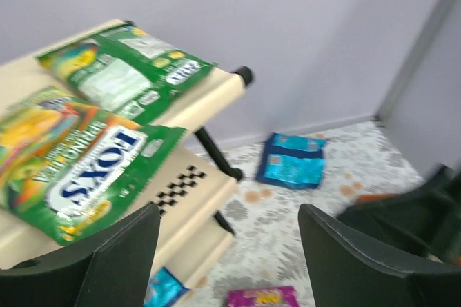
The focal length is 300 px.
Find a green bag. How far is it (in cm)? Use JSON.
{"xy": [62, 163], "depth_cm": 23.6}
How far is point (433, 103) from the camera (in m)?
0.86
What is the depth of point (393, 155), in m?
0.91
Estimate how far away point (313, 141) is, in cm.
86.5
